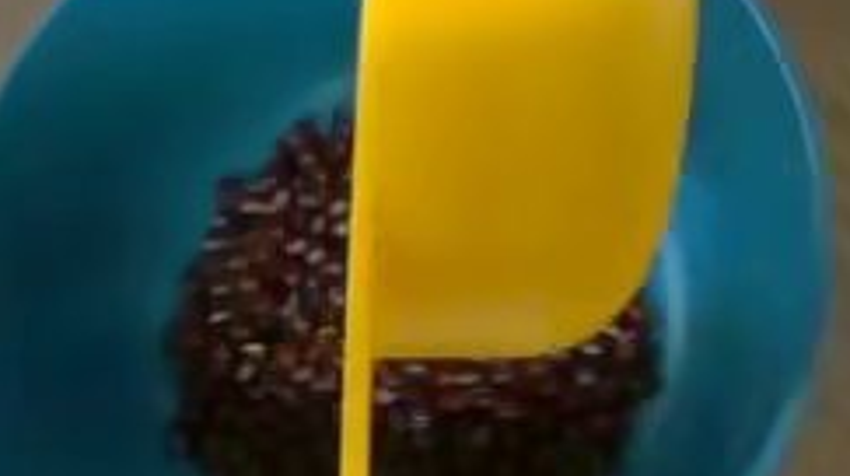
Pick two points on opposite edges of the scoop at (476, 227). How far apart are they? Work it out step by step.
True span ~ 2.7 cm
Edges: (353, 219), (656, 241)
Span in pixels = sqrt((656 - 353)**2 + (241 - 219)**2) = 304 px
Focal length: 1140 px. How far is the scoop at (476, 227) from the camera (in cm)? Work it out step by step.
Distance = focal length * true span / span in pixels = 1140 * 2.7 / 304 = 10.1 cm
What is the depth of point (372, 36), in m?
0.09
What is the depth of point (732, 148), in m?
0.22
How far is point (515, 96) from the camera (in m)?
0.10
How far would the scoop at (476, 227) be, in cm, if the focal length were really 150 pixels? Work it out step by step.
Distance = focal length * true span / span in pixels = 150 * 2.7 / 304 = 1.3 cm
